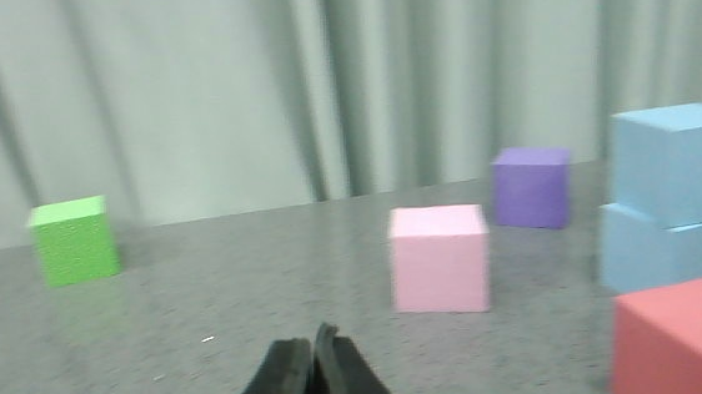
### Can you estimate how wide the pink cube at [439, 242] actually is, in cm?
~6.3 cm

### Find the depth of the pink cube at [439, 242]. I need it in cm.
~41.2 cm

